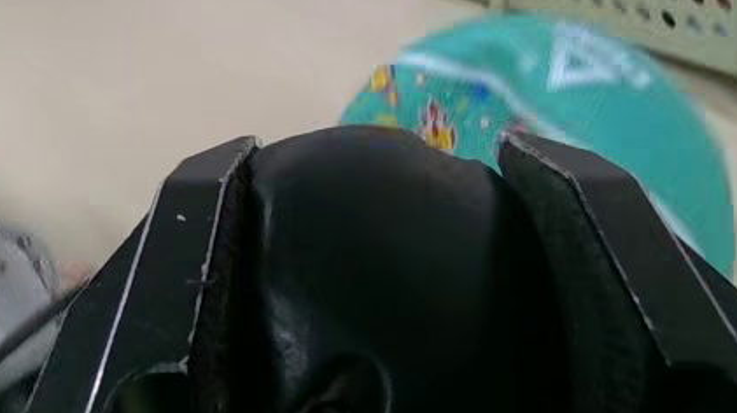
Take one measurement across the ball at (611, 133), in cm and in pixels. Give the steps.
Physical size ≈ 13.8 cm
Edges: (403, 50), (729, 181)
Size in the image = sqrt((729 - 403)^2 + (181 - 50)^2) = 351 px
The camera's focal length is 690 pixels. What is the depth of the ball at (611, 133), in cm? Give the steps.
Depth = focal length * physical size / size in the image = 690 * 13.8 / 351 = 27.1 cm
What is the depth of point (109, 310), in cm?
6.1
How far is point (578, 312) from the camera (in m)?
0.069
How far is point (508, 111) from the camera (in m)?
0.266
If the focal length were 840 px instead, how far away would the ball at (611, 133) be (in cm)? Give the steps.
Depth = focal length * physical size / size in the image = 840 * 13.8 / 351 = 33.0 cm
